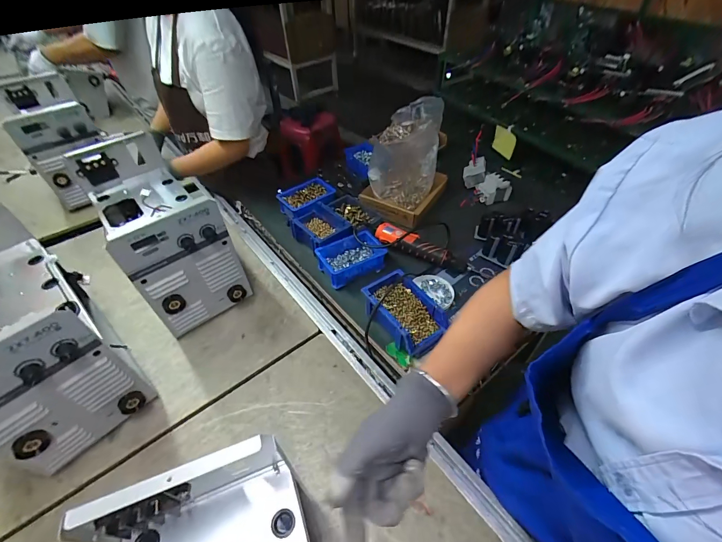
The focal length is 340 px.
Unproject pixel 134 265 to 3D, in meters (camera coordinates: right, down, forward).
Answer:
(-0.377, -0.009, 0.567)

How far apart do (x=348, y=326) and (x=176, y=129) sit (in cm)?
82.5

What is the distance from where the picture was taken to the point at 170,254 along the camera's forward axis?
0.60m

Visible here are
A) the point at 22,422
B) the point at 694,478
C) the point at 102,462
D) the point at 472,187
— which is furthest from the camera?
the point at 472,187

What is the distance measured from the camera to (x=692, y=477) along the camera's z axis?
0.18 m

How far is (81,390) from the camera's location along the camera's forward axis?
0.51 metres

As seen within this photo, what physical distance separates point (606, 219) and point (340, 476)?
29.8 centimetres

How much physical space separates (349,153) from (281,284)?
0.55m

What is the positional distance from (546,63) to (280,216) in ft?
3.24

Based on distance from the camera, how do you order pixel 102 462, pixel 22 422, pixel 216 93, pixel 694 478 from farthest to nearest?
pixel 216 93
pixel 102 462
pixel 22 422
pixel 694 478

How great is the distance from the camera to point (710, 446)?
0.564ft

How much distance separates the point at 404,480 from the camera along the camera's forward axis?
0.31 meters

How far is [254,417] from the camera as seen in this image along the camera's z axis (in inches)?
23.98

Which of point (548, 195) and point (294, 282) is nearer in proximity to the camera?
point (294, 282)

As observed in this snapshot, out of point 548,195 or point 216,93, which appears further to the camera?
point 548,195

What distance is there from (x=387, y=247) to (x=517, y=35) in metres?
1.01

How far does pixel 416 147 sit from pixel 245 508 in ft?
3.00

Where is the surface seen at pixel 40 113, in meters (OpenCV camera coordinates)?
(-0.832, -0.407, 0.885)

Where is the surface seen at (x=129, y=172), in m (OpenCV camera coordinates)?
(-0.545, -0.232, 0.804)

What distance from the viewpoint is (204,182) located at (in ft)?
3.64

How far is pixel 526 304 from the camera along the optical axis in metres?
0.37

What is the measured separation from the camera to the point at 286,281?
2.730 feet
